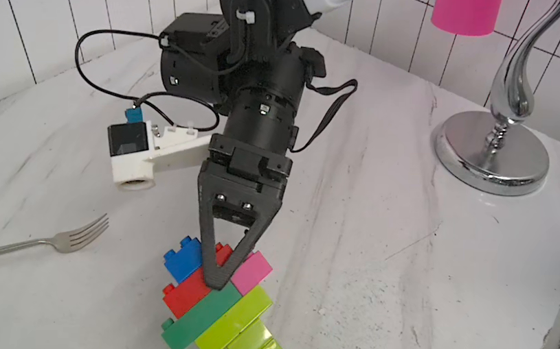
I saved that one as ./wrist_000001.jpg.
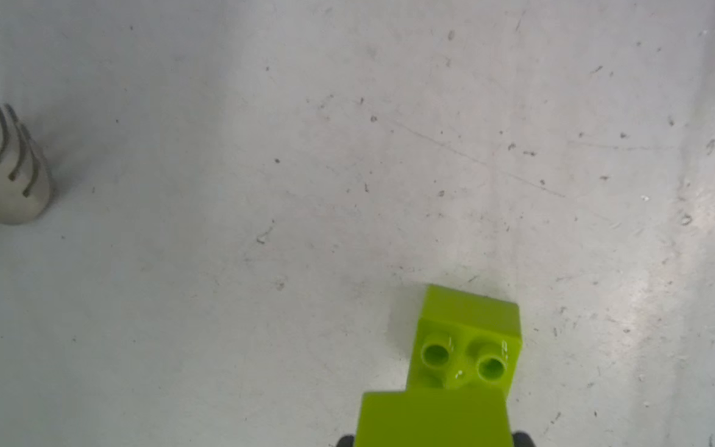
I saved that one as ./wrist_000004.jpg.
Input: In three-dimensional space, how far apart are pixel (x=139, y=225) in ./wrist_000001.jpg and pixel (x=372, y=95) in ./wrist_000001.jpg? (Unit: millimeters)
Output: Approximately 397 millimetres.
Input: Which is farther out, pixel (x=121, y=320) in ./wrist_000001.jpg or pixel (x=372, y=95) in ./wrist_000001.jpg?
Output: It's pixel (x=372, y=95) in ./wrist_000001.jpg.
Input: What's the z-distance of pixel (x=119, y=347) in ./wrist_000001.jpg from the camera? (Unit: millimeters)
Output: That's 383 millimetres.
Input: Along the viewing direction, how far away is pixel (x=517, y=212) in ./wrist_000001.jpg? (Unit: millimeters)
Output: 559 millimetres from the camera.
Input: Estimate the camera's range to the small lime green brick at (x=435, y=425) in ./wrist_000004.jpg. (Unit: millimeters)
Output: Somewhere near 77 millimetres.
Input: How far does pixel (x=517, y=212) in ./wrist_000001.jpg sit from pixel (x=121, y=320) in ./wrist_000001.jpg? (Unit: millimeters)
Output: It's about 462 millimetres.
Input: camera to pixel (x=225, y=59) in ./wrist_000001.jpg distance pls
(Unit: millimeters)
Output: The camera is 389 millimetres from pixel (x=225, y=59) in ./wrist_000001.jpg.
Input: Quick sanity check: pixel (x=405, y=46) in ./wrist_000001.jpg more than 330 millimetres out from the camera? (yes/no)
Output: Yes
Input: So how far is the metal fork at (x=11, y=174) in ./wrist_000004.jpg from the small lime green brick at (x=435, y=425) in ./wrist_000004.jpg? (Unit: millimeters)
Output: Looks like 153 millimetres.
